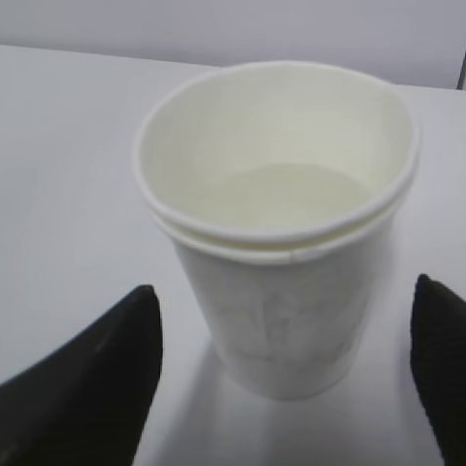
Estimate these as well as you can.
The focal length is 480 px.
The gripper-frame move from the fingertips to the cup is 10 mm left, 23 mm up and 52 mm forward.
